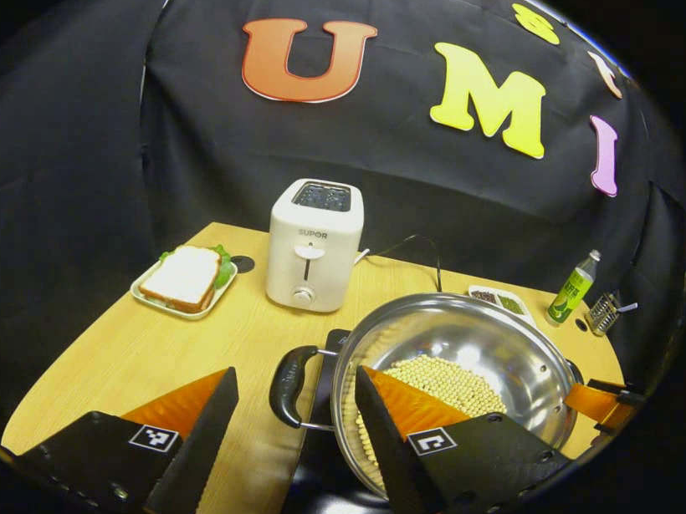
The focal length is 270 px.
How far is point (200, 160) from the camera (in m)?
0.564
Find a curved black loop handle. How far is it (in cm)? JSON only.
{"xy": [288, 379], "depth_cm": 14.8}
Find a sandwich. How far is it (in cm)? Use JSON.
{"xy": [195, 269], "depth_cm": 35.3}
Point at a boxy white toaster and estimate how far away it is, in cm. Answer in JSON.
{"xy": [318, 211], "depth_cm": 31.8}
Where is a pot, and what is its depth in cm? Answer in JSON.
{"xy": [444, 325], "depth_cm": 24.0}
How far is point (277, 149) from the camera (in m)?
0.538
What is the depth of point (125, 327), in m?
0.278
